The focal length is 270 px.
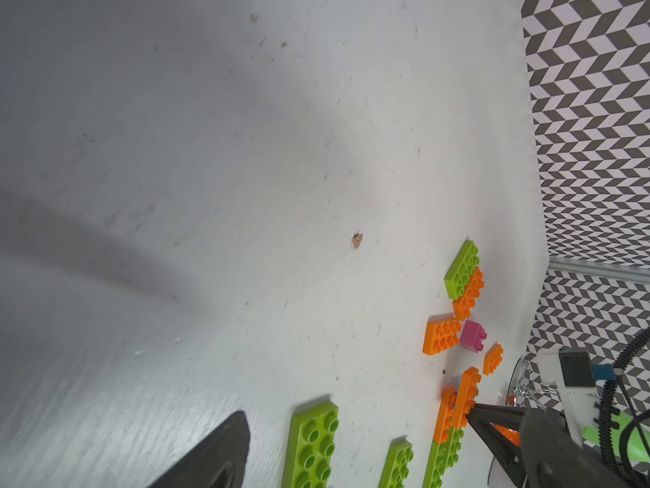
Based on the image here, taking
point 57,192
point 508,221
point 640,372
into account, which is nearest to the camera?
point 57,192

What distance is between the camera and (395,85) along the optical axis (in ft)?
0.66

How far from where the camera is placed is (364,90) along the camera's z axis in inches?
7.14

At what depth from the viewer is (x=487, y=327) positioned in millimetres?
423

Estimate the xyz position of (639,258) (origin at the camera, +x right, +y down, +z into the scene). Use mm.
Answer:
(741, 27, 525)

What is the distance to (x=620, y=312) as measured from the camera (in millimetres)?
637

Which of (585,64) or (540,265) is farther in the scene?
(540,265)

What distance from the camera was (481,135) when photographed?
0.31 metres

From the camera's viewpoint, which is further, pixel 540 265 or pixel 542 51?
pixel 540 265

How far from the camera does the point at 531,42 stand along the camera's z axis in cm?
34.8

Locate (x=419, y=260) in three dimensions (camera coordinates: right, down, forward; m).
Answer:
(0.091, 0.015, 0.248)

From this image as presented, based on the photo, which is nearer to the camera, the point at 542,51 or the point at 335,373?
the point at 335,373

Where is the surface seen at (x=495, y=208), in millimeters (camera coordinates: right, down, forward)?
(259, -50, 379)

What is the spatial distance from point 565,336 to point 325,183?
0.94 metres

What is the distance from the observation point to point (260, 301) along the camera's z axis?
0.15 m

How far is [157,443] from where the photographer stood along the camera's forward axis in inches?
4.93

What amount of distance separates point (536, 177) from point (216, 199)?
654mm

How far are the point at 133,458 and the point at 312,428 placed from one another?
87 millimetres

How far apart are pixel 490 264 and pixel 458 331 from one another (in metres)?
0.15

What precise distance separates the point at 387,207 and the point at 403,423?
210 millimetres

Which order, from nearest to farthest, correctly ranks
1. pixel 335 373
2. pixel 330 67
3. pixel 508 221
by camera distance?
1. pixel 330 67
2. pixel 335 373
3. pixel 508 221

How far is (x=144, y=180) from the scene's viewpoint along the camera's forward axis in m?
0.12

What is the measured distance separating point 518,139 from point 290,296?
463mm
